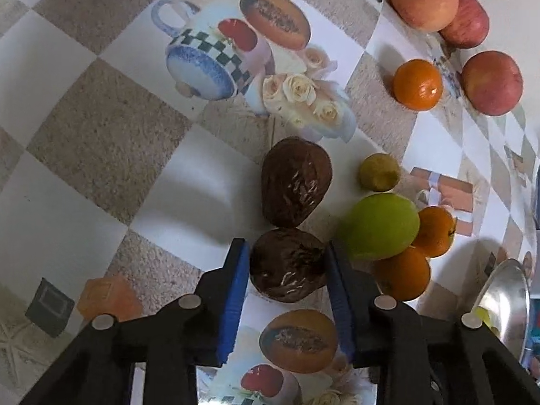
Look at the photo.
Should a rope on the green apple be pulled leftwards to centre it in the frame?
yes
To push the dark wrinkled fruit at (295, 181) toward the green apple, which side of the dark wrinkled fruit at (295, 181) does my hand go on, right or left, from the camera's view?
left
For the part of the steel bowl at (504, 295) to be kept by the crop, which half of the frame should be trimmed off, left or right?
left
